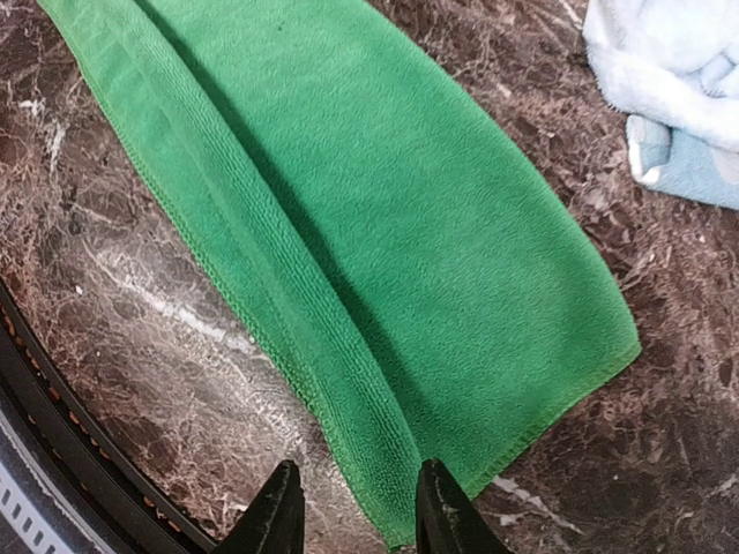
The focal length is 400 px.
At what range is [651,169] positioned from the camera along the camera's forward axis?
0.510 feet

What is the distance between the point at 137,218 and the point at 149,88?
0.068 metres

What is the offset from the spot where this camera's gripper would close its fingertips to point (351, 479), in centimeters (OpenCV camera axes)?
(-0.3, 2.4, 4.2)

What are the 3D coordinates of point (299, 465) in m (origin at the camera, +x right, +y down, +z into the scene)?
(-0.025, 0.081, 0.156)

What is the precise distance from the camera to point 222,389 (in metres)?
0.159

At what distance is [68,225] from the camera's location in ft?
0.550

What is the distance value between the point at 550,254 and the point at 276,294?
11.4cm

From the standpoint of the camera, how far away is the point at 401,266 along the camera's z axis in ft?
0.516

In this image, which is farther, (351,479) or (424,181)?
(424,181)

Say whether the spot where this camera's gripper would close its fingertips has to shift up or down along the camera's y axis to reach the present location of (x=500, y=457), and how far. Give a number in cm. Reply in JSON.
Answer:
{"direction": "down", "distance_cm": 2.4}

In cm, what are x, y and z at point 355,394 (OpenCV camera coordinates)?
(-0.1, 4.2, 13.8)

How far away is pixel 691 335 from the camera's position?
0.157 metres

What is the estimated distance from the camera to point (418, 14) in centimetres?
17.5

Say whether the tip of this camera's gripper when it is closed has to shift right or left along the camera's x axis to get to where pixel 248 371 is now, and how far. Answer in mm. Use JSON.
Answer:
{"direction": "left", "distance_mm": 47}

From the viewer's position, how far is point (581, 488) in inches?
5.99

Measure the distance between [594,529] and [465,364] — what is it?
122 millimetres

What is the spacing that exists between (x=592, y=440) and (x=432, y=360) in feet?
0.305

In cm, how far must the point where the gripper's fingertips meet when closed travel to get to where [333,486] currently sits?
7.3

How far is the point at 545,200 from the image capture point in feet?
0.510

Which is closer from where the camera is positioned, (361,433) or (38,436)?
(361,433)

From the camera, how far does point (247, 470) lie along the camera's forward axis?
0.156 meters

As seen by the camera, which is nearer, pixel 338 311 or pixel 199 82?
pixel 338 311

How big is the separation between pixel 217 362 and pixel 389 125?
0.416 ft

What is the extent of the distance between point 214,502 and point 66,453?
0.089 m

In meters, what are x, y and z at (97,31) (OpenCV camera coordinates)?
(-0.160, -0.150, 0.172)
